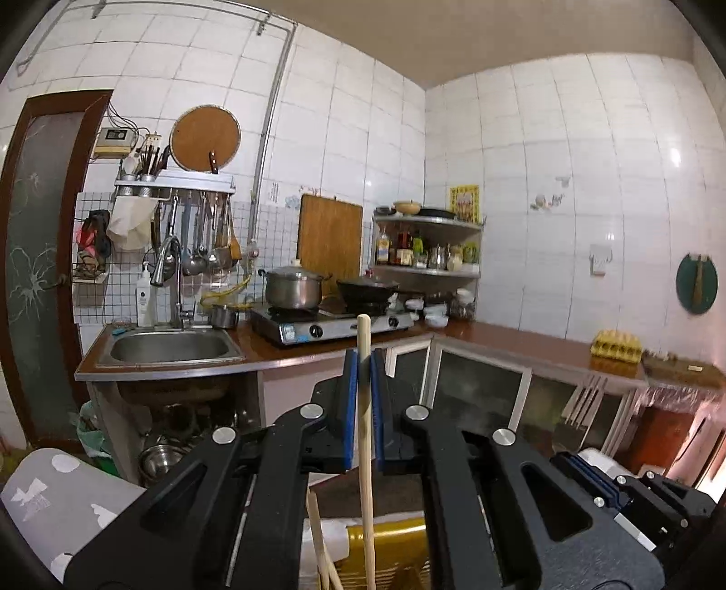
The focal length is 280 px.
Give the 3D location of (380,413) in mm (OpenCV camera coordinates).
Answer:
(5, 37, 79)

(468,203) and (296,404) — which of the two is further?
(468,203)

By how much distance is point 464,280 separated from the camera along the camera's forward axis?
1869 mm

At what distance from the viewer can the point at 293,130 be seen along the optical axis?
4.565 feet

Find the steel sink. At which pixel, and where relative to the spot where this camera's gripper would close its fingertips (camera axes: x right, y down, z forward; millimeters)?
(170, 347), offset (-690, 174, 690)

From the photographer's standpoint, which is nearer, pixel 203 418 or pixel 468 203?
pixel 203 418

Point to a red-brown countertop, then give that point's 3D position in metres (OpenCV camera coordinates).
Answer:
(522, 340), at (0.845, 0.272, 1.300)

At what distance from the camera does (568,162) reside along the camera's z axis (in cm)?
126.4

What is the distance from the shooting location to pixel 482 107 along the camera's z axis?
1.683 m

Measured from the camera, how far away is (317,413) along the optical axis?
0.246 ft

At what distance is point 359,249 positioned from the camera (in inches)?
69.65

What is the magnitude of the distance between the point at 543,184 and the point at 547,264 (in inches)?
20.39

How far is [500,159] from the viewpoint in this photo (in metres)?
1.635

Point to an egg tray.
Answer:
(618, 347)

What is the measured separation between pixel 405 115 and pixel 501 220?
1.148m

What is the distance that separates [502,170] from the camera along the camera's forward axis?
1630 millimetres

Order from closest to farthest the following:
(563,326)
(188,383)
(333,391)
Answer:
(333,391) → (188,383) → (563,326)

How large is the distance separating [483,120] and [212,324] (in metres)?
2.216

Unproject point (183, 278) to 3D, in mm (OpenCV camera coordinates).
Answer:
(-815, -47, 1085)

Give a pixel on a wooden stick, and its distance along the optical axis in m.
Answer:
(365, 435), 0.101 m

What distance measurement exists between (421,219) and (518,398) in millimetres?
1169
